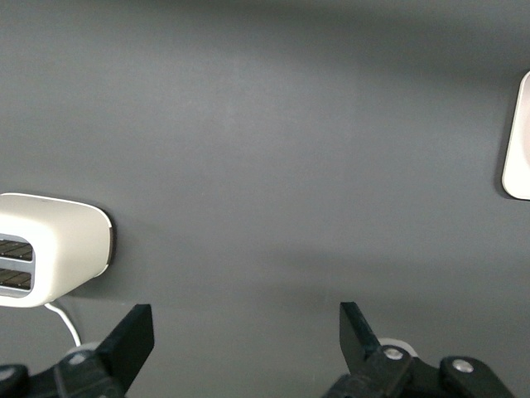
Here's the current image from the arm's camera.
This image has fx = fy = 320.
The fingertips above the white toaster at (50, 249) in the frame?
no
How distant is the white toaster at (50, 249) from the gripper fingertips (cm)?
39.1 cm
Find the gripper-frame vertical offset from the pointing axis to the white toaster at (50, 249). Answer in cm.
down by 2.5 cm
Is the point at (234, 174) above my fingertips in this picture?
yes
